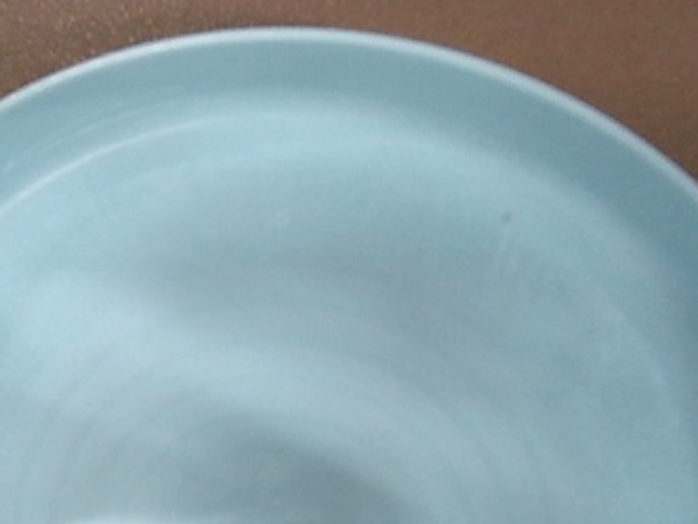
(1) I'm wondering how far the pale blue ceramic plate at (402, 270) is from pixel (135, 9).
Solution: about 0.061 m
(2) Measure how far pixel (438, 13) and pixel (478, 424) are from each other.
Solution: about 0.067 m
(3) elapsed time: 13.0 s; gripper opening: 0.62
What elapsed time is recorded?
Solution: 13.0 s
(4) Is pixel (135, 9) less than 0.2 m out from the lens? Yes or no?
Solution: yes
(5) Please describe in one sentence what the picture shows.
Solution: The picture shows a close view of part of a light blue dish with a raised rim, resting against a brown background.
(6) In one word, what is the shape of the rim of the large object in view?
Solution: Round
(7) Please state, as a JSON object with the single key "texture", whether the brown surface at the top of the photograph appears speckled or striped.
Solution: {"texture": "speckled"}
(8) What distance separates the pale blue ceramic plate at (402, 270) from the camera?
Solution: about 0.136 m
